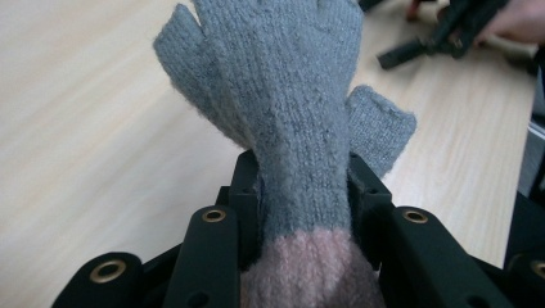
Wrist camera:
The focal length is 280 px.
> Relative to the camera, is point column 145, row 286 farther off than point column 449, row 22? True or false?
False.
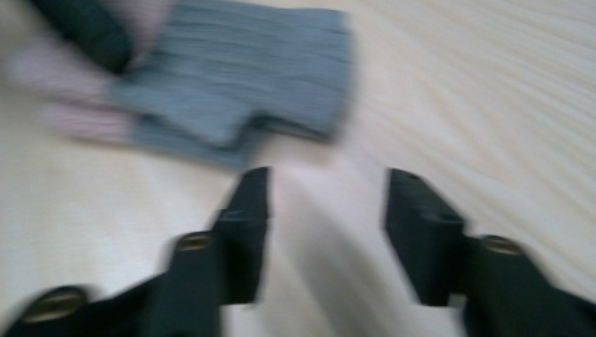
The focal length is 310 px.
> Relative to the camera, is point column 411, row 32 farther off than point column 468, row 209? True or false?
True.
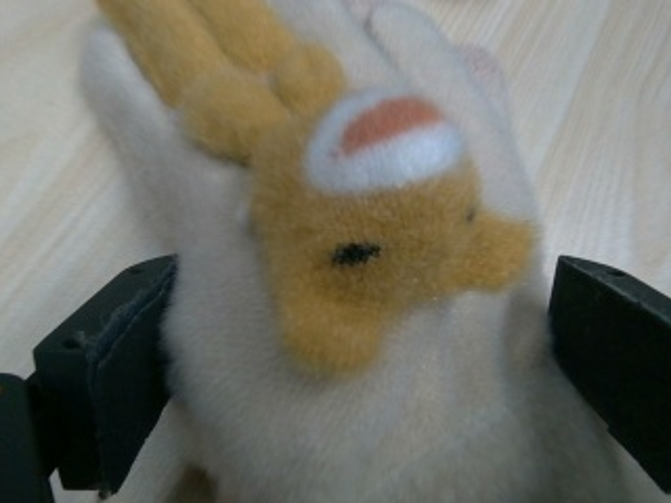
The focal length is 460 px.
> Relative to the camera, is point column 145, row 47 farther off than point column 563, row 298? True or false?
True.
